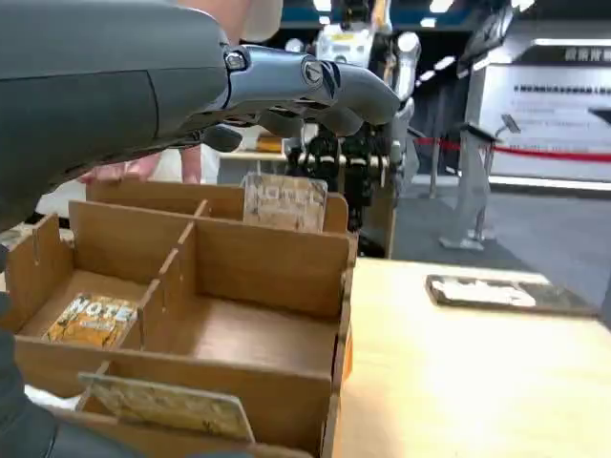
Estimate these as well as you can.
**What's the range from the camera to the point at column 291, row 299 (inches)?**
~10.4 in.

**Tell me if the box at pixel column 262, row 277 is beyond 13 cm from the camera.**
Yep.

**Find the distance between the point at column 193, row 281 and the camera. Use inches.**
~10.5 in.

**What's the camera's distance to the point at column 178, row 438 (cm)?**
~14.3 cm.

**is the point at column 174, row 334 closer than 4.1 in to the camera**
Nope.

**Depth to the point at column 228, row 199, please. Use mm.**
~287 mm.

